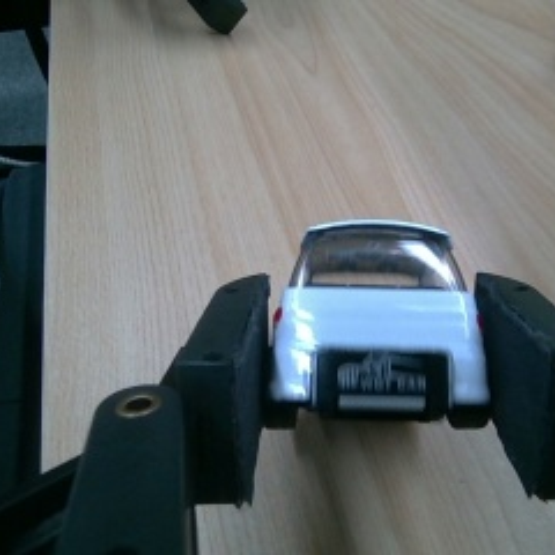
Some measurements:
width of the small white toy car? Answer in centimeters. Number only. 3.7
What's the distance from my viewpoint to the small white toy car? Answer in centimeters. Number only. 8.9
